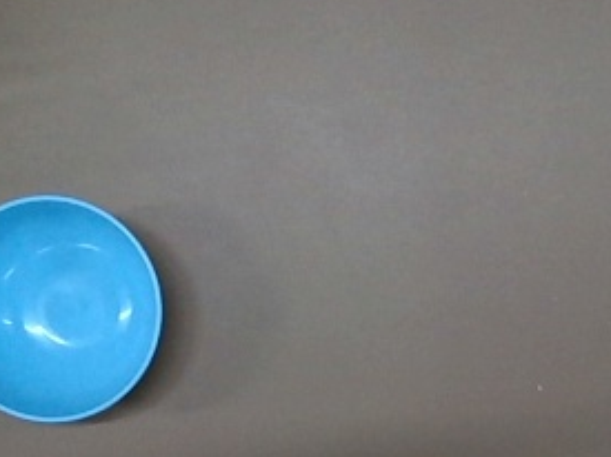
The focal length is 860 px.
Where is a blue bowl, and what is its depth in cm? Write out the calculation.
Location: (47, 293)
Edges: (49, 196), (49, 420)
Span in pixels = 420 - 196 = 224 px
Physical span ≈ 13.5 cm
Depth = focal length * physical span / span in pixels = 860 * 13.5 / 224 = 51.8 cm
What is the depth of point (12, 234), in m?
0.524
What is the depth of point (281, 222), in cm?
55.2
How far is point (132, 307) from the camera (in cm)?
54.3
